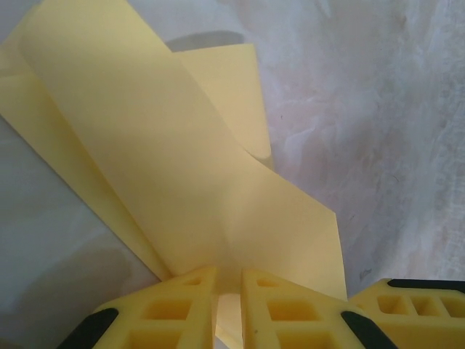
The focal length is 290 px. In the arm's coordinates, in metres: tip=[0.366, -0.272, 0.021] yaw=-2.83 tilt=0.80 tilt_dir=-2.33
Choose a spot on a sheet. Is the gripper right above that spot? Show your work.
Sheet: at (167, 160)
Where the gripper would land: (226, 279)
Gap right in the picture ≈ -0.021 m
Gap up in the picture ≈ 0.040 m
Picture right, in the arm's axes = (cos(yaw), sin(yaw)) = (cos(-2.83), sin(-2.83)) = (-0.952, -0.307)
Picture up, in the arm's axes = (-sin(yaw), cos(yaw)) = (0.307, -0.952)
Move = gap right * picture right + gap up * picture up = -0.021 * (-0.952, -0.307) + 0.040 * (0.307, -0.952) = (0.032, -0.032) m
Target = tip + move = (0.366, -0.272) + (0.032, -0.032) = (0.398, -0.304) m
Distance to move = sqrt(0.032^2 + (-0.032)^2) = 0.045 m
Lined up (within 0.02 m)? 0.045 >= 0.02, so no
